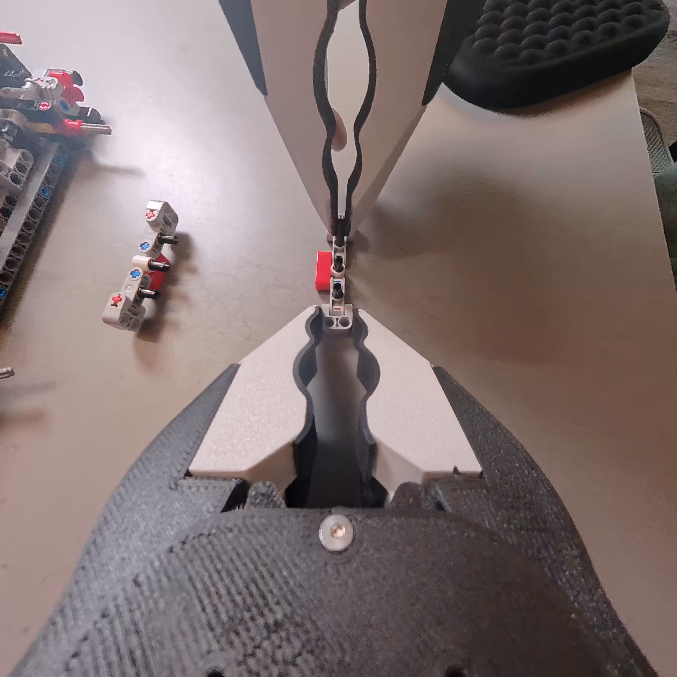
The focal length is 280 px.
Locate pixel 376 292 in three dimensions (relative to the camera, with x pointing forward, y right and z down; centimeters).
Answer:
(16.2, 2.2, -2.6)

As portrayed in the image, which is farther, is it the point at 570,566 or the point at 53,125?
the point at 53,125

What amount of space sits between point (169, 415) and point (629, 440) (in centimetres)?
22.8

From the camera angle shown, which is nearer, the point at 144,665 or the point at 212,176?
the point at 144,665

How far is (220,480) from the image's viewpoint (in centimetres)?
6.2

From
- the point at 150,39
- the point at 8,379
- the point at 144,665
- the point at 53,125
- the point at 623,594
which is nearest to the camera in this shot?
the point at 144,665

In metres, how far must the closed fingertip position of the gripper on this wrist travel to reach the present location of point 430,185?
0.107

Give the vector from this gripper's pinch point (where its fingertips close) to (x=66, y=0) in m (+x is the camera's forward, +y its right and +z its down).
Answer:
(0.074, -0.218, -0.256)

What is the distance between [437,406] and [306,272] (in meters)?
0.111

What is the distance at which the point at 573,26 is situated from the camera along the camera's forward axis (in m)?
0.199

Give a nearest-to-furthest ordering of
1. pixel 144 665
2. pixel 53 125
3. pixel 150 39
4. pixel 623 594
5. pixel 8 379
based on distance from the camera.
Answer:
pixel 144 665, pixel 623 594, pixel 8 379, pixel 53 125, pixel 150 39

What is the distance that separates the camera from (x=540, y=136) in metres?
0.197

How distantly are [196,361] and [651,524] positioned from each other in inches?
9.05

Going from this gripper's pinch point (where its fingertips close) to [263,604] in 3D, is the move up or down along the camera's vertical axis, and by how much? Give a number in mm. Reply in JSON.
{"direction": "down", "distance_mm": 54}

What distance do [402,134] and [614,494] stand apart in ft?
0.615

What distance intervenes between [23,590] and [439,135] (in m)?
0.326

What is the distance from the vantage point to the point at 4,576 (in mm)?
119

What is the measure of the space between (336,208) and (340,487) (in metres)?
0.134

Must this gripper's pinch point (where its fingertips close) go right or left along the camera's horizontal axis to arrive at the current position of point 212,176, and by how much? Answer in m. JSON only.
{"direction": "left", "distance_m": 0.081}

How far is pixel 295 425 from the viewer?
0.075m

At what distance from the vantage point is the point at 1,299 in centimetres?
14.9

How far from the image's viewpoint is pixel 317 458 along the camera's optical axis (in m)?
0.136

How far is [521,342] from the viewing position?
6.08 inches

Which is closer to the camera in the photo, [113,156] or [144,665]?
[144,665]

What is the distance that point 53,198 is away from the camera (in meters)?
0.174

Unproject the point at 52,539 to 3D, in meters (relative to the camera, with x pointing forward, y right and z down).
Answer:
(0.124, -0.125, 0.087)

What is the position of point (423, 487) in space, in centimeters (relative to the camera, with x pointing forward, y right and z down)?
(6.3, 1.9, 3.3)
